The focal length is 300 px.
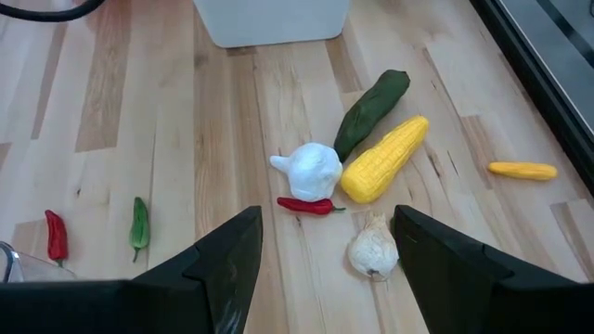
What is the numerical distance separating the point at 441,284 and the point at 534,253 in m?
0.28

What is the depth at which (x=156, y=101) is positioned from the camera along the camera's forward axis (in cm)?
36.3

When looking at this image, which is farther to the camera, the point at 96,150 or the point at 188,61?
the point at 188,61

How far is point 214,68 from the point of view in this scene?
38.6cm

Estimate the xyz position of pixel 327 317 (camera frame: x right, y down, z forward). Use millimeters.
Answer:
(22, 128, 258)

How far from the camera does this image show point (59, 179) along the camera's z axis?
318 mm

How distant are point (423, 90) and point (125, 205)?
0.36m

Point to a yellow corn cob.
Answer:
[385, 160]

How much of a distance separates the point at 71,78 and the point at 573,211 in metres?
0.59

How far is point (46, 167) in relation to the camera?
325 mm

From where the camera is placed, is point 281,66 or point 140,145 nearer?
point 140,145

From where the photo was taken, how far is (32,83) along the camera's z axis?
14.81 inches

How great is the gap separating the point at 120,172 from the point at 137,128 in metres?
0.06

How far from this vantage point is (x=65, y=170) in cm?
32.3

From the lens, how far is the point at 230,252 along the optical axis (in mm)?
71

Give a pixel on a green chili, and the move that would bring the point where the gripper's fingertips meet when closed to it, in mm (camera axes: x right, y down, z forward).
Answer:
(140, 225), offset (-164, 35, 176)

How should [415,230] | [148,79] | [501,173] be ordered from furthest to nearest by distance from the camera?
[148,79]
[501,173]
[415,230]

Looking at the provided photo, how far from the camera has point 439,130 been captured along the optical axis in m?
0.34

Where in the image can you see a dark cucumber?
(371, 111)

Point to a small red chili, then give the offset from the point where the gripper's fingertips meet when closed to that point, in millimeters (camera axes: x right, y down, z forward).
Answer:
(311, 206), offset (-1, 17, 180)

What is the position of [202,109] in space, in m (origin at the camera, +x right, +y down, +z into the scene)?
(-0.117, -0.072, 0.357)
